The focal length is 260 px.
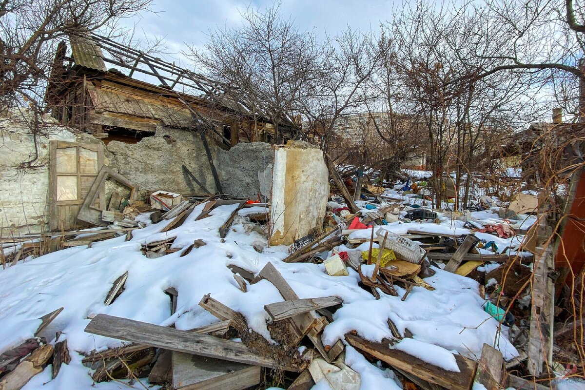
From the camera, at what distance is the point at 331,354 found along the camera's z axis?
7.26 feet

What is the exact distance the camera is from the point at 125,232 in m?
5.44

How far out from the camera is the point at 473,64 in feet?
20.5

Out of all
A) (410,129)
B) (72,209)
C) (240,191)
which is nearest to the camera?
(72,209)

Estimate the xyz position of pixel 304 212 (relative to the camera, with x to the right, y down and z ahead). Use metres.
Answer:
(0.24, 0.34, 4.98)

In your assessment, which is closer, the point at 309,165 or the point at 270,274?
the point at 270,274

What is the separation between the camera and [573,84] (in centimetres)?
385

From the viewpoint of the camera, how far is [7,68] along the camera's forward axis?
14.9ft

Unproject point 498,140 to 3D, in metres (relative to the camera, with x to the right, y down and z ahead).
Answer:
(2.47, -0.66, 3.14)

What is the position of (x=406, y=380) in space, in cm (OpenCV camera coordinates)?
(92, 149, 211)

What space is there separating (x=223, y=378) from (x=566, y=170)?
3397mm

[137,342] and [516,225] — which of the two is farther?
[516,225]

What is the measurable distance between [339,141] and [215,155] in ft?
16.6

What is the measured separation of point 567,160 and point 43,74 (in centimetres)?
795

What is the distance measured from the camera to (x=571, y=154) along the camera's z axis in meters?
2.28

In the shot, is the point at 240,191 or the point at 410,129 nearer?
the point at 240,191

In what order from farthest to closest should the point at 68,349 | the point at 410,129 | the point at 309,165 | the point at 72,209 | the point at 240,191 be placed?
the point at 410,129 → the point at 240,191 → the point at 72,209 → the point at 309,165 → the point at 68,349

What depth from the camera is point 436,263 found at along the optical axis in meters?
3.93

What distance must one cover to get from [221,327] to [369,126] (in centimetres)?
1156

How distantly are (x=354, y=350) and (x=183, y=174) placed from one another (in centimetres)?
765

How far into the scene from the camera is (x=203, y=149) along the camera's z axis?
28.8 ft

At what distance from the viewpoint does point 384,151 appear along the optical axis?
11531 millimetres

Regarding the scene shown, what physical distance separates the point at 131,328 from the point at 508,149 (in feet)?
17.0
